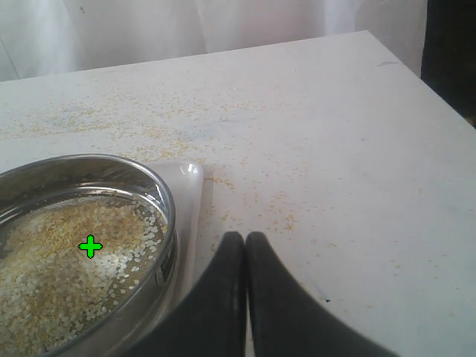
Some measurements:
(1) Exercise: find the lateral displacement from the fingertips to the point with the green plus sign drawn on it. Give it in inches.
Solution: Left by 5.0 in
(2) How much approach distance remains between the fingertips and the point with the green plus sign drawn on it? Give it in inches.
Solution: About 7.0 in
